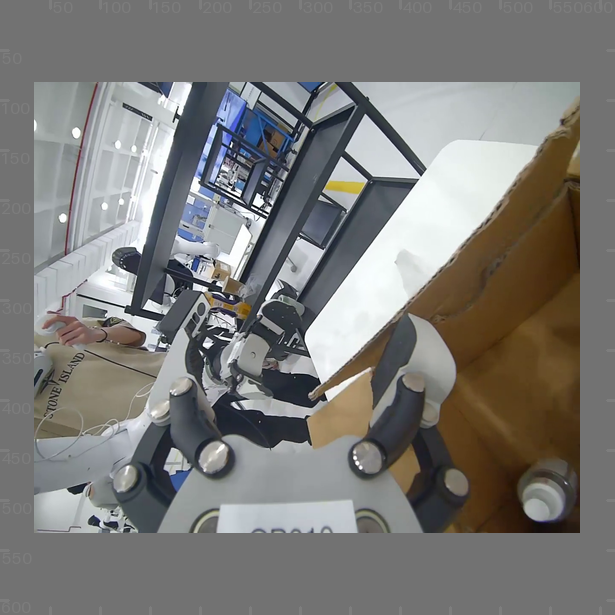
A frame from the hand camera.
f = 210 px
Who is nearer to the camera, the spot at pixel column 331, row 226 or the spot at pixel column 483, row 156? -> It looks like the spot at pixel column 483, row 156 is nearer.
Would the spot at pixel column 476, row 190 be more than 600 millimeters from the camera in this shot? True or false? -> False.
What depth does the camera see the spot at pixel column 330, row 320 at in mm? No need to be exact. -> 581 millimeters or so.
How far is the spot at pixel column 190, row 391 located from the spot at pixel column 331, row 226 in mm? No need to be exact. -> That's roughly 1743 millimeters.
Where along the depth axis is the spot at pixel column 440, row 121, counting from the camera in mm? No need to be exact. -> Around 1215 millimeters.
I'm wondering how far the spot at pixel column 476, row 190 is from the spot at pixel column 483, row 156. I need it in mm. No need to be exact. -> They're about 72 millimeters apart.
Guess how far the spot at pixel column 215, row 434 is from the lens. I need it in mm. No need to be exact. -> Its depth is about 66 millimeters.
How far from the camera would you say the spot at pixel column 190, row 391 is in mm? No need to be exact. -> Its depth is about 75 millimeters.
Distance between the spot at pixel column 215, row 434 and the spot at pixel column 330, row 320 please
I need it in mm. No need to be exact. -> About 524 millimeters apart.
